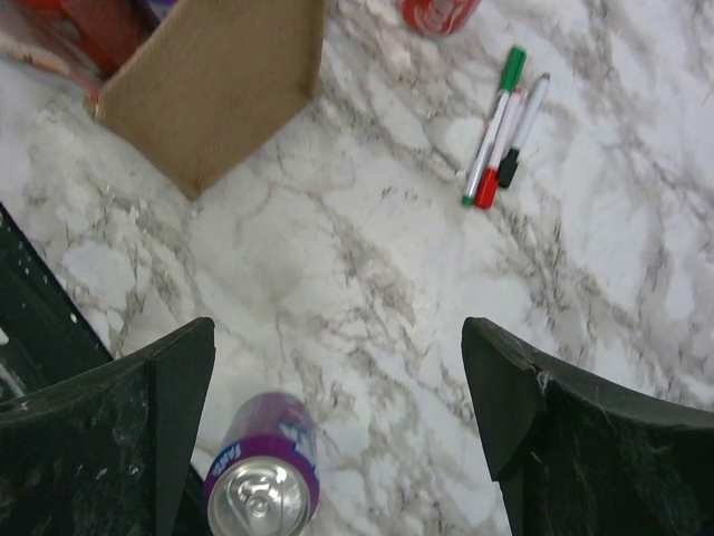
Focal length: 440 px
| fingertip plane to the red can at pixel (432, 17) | 27.3cm. |
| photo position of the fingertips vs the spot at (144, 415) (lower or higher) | Higher. |
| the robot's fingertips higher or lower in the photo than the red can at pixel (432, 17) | Lower. |
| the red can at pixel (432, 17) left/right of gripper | Right. |
